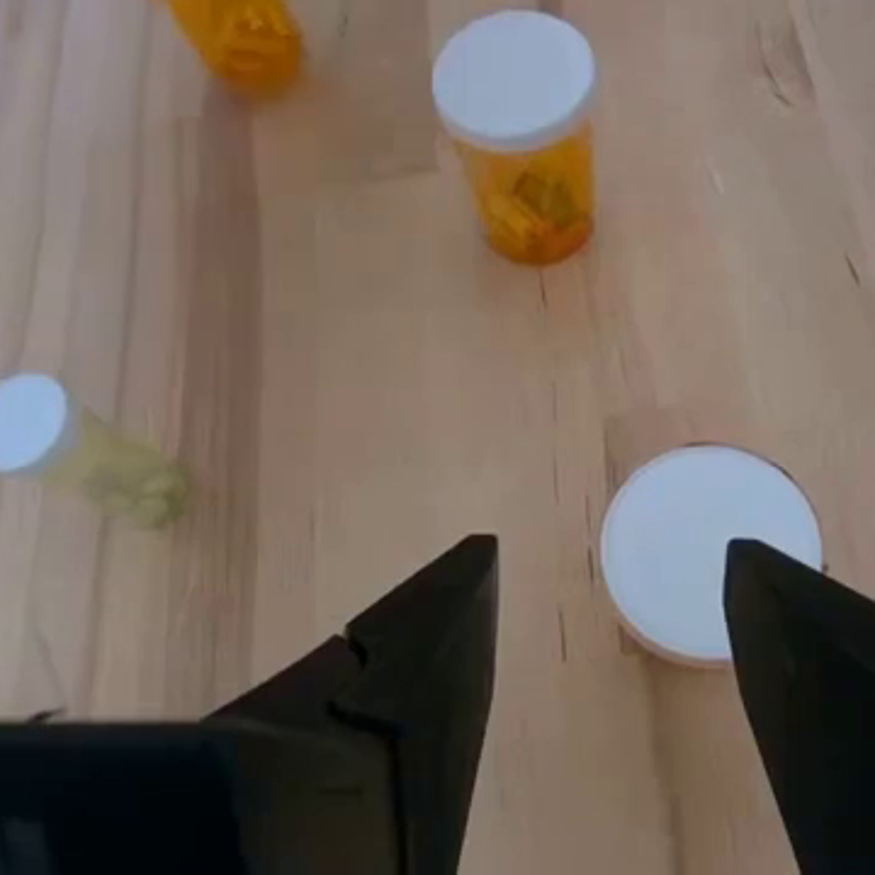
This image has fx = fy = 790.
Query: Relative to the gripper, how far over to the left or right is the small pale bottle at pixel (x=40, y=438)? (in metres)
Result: left: 0.136 m
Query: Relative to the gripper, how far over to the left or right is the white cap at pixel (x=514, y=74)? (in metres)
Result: left: 0.021 m
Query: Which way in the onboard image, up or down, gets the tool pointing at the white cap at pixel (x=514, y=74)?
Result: up
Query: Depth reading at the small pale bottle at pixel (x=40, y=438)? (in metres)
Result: about 0.191 m
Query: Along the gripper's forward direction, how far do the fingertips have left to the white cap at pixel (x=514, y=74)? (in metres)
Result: about 0.137 m
